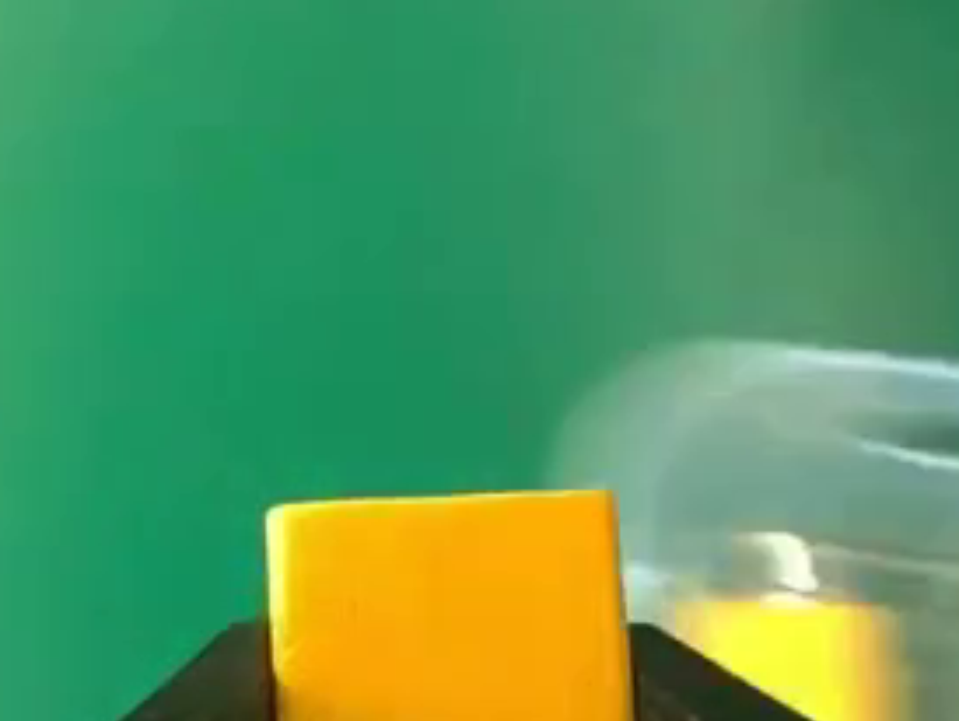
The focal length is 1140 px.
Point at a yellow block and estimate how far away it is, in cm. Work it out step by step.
Position in the image: (446, 596)
Edges: (277, 688), (627, 671)
Size in pixels = √((627 - 277)² + (688 - 671)²) = 350 px
Real size ≈ 2.9 cm
Distance from the camera = focal length × real size / size in pixels = 1140 × 2.9 / 350 = 9.4 cm
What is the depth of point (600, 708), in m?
0.09
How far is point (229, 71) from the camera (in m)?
0.29
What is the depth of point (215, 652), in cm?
9.9
